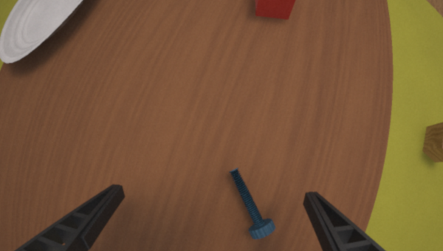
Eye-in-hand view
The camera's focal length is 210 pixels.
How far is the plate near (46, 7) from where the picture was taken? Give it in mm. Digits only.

157

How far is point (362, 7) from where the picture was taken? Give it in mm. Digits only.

145

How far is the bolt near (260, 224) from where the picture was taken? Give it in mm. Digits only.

103

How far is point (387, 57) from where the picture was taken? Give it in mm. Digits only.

134

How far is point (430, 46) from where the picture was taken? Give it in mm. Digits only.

140

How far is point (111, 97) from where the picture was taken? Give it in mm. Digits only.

132

